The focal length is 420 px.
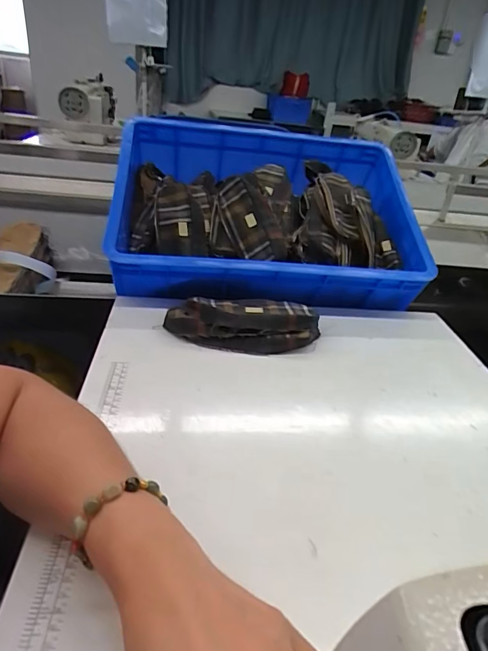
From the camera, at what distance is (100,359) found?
521 mm

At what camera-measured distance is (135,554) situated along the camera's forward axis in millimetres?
245

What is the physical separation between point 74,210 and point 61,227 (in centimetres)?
5.5

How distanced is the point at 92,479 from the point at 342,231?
0.552 m

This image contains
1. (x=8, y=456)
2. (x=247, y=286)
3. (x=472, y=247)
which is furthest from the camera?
(x=472, y=247)

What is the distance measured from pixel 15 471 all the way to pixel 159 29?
5.228 feet

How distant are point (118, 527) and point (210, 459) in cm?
32.1

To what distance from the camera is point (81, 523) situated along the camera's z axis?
0.266 meters

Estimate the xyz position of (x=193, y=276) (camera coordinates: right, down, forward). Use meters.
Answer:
(-0.077, -0.075, 0.638)

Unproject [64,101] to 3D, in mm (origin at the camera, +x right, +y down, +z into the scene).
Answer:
(-658, -823, 1536)

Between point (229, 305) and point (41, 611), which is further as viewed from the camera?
point (229, 305)

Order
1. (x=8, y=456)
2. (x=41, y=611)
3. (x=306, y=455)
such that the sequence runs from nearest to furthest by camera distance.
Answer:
(x=41, y=611) < (x=8, y=456) < (x=306, y=455)

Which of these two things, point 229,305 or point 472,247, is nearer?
point 229,305

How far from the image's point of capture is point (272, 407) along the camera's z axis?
1.834 feet

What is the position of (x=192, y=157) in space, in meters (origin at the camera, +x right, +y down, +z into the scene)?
(-0.101, -0.330, 0.824)

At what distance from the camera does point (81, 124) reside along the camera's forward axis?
1.375 m

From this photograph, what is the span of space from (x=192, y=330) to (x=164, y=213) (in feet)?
0.791

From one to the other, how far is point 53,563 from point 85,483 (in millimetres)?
77

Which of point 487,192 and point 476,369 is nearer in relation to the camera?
point 476,369

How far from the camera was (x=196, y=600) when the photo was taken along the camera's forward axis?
0.225 meters

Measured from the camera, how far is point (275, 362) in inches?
22.00

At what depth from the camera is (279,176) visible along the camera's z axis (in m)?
0.764

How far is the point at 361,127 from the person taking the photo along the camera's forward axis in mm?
1944
